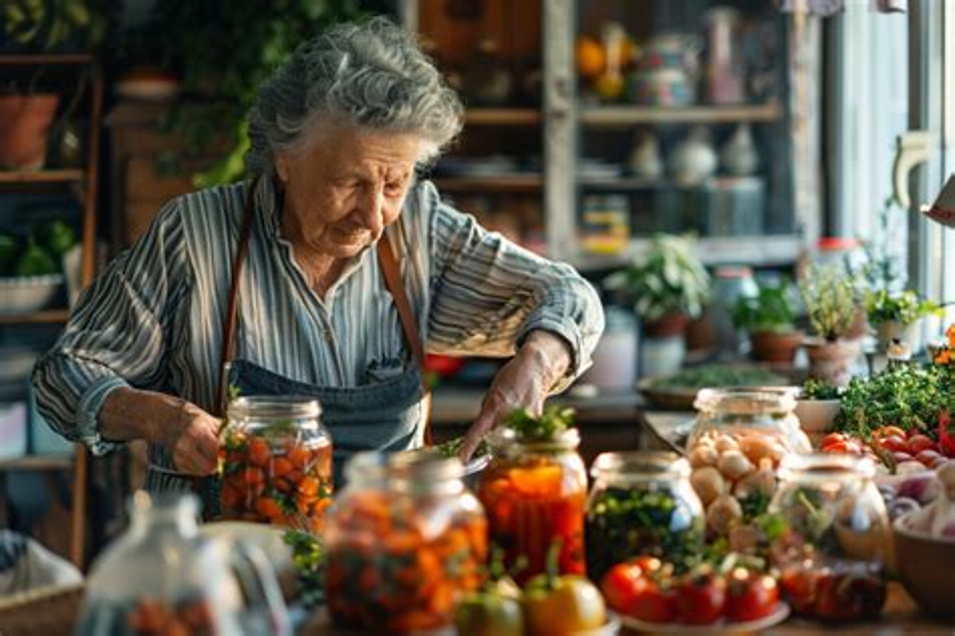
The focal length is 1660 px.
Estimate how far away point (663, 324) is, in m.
5.469
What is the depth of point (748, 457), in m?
2.506
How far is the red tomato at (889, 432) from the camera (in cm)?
294.0
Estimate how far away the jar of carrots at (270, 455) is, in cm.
248.2
